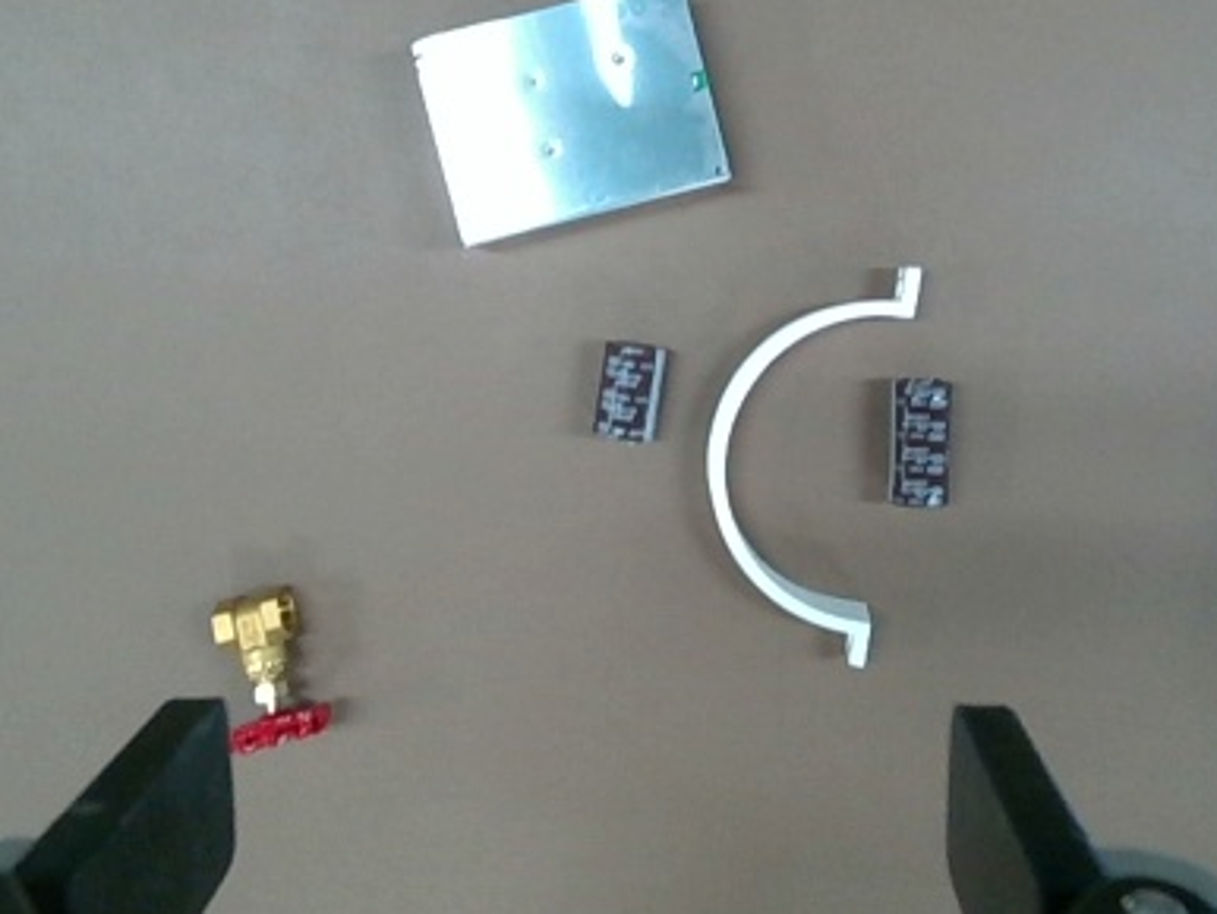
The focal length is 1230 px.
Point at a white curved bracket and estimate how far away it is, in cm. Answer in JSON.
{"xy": [833, 613], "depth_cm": 60.6}
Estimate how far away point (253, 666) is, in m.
0.597
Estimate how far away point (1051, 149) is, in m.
0.620
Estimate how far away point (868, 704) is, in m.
0.631
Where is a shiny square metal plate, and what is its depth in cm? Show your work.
Location: (569, 108)
Endpoints: (435, 144), (707, 76)
Apparent size = sqrt((707 - 435)**2 + (144 - 76)**2) = 280 px
Physical size ~ 13.1 cm
Distance from the camera = focal length * physical size / apparent size = 1230 * 13.1 / 280 = 57.5 cm
